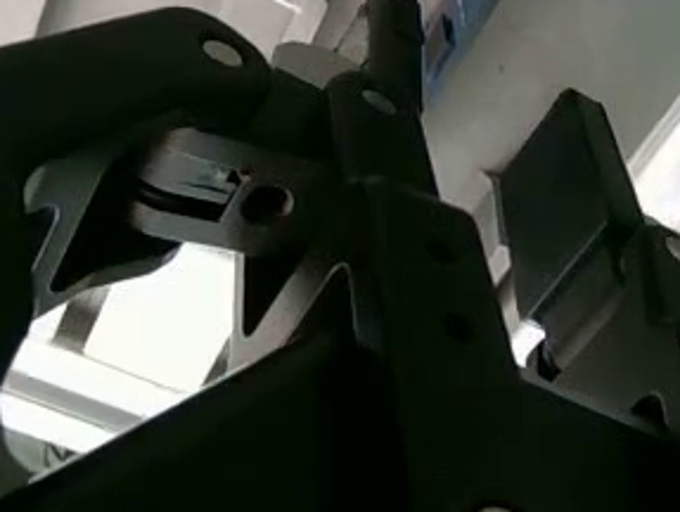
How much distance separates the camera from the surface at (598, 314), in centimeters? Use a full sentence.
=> The depth of the surface at (598, 314) is 11.9 centimeters.
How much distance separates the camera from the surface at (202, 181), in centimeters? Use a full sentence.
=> The depth of the surface at (202, 181) is 10.8 centimeters.
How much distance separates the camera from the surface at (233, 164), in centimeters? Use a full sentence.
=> The depth of the surface at (233, 164) is 10.7 centimeters.
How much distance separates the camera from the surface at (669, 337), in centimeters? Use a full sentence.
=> The depth of the surface at (669, 337) is 10.1 centimeters.
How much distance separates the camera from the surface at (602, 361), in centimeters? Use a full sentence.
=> The depth of the surface at (602, 361) is 11.4 centimeters.
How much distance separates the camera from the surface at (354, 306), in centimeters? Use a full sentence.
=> The depth of the surface at (354, 306) is 9.1 centimeters.
